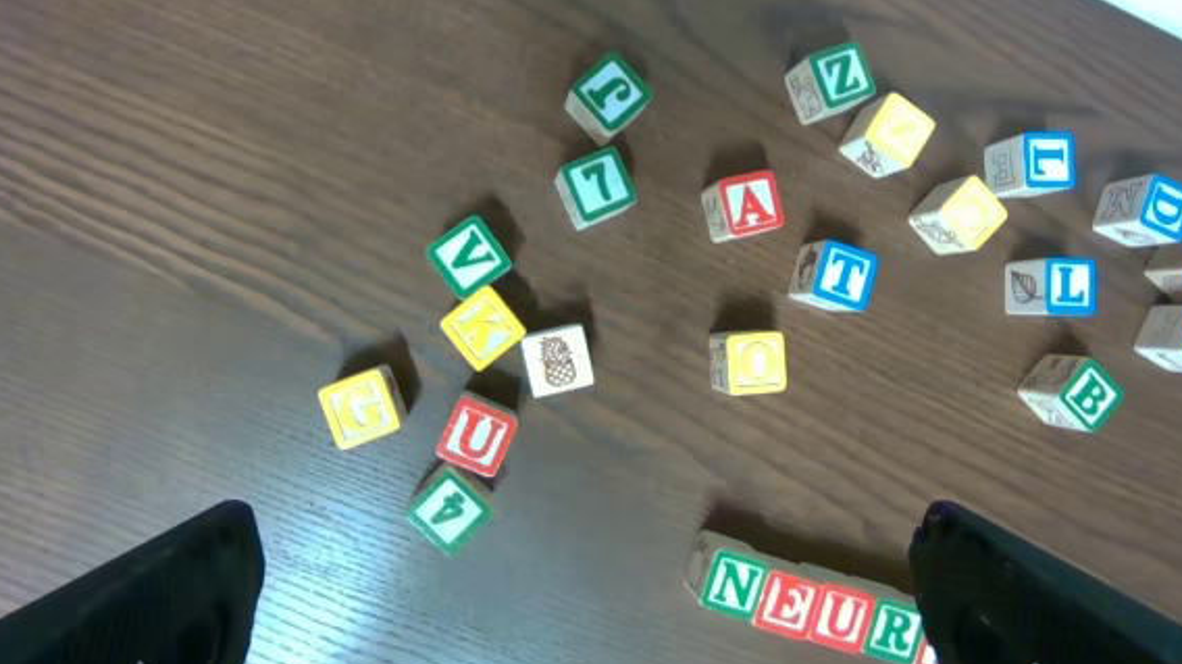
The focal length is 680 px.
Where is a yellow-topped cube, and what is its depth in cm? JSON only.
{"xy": [893, 125], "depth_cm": 35.0}
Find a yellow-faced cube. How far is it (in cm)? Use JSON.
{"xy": [481, 325], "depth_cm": 32.1}
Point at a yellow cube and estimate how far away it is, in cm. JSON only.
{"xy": [361, 398], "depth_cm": 31.3}
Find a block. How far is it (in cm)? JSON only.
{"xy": [1147, 205], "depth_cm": 36.8}
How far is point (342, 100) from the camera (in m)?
0.344
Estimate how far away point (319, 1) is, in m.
0.344
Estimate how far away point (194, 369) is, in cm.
33.2
